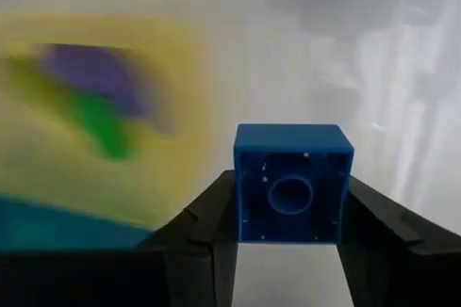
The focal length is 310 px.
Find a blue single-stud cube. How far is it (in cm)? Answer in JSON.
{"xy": [293, 157], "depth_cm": 8.3}
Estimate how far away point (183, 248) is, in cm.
5.8
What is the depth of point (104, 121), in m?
0.265
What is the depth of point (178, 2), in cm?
19.0
